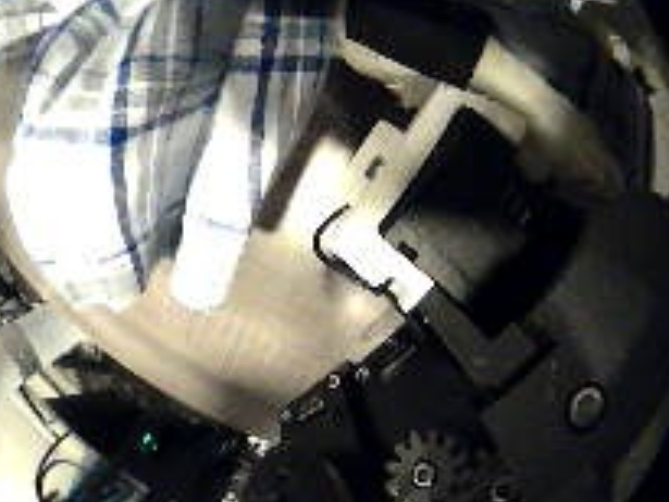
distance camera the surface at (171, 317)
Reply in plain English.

It's 152 mm away.

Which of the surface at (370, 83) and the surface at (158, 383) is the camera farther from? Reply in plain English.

Probably the surface at (158, 383).

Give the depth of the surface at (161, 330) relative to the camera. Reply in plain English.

Approximately 158 mm.

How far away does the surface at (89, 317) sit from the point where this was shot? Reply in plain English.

It's 165 mm away.

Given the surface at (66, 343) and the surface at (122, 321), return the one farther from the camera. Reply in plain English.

The more distant is the surface at (66, 343).

